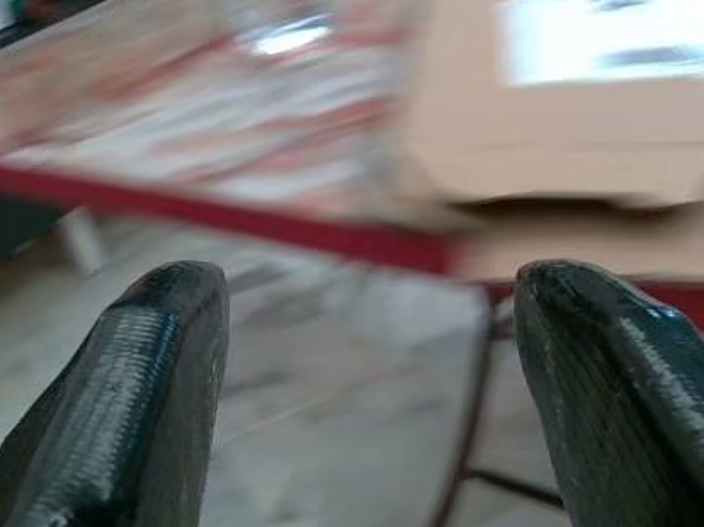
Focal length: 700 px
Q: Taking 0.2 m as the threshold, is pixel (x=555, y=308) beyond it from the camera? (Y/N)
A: N
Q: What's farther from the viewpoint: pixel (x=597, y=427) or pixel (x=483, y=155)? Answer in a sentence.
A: That would be pixel (x=483, y=155).
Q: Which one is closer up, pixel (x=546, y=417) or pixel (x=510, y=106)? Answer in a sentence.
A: Pixel (x=546, y=417) is closer.
